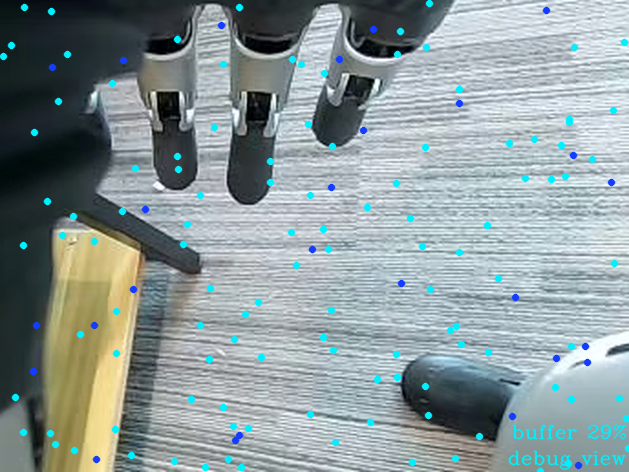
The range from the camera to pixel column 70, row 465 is 20 in.
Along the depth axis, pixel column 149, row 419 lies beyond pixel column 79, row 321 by 3 in.
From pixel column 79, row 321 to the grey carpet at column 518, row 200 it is 18 in.
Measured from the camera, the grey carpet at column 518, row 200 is 24 in away.
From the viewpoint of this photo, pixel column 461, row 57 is 25 in away.
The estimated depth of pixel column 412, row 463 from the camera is 22 in.
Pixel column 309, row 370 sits 24 in from the camera.
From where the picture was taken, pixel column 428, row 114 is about 25 in away.
